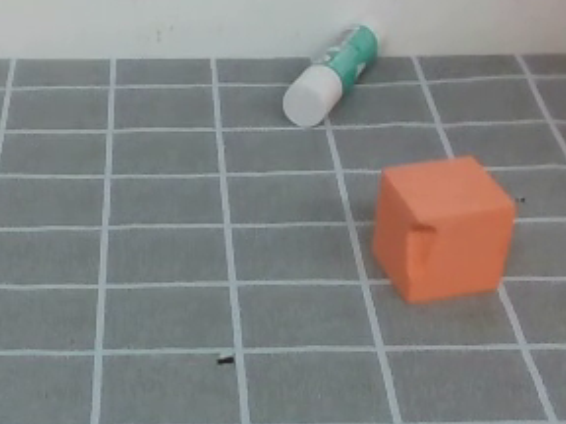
[INFO] true width of the orange cube @ (x=445, y=214): 5.1 centimetres
[INFO] farther one between the orange cube @ (x=445, y=214) and the green-and-white tube @ (x=317, y=91): the green-and-white tube
